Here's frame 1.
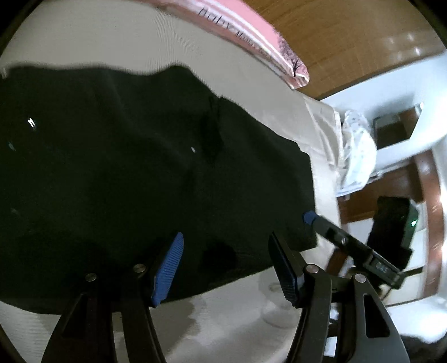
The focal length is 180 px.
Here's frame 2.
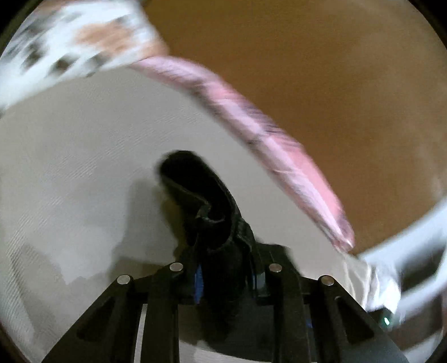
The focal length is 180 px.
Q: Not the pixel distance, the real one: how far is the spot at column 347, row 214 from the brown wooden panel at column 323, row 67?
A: Around 0.681m, point to point.
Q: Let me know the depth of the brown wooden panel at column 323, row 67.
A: Roughly 0.439m.
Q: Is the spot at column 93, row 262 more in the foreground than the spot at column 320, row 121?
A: yes
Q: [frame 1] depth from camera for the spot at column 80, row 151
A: Somewhere near 0.100m.
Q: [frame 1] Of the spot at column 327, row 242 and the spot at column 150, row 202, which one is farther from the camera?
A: The spot at column 327, row 242 is the more distant one.
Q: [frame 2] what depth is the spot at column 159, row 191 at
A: The spot at column 159, row 191 sits about 0.232m away.
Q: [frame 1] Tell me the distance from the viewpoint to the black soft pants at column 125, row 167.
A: Maybe 0.123m.
